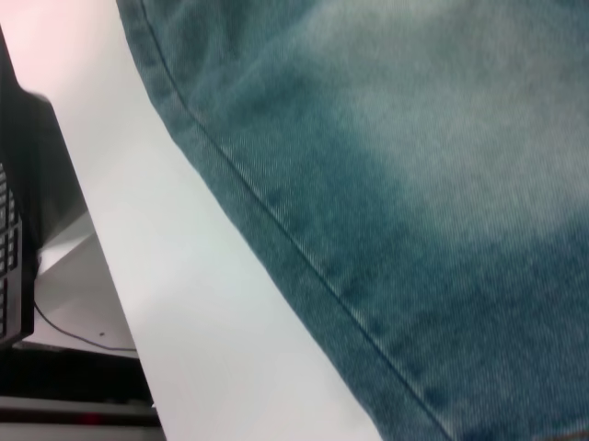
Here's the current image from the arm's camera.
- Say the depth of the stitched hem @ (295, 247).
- roughly 10.4 in
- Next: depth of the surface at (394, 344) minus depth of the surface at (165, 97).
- roughly -4.9 in
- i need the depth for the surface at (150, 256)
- roughly 12.6 in
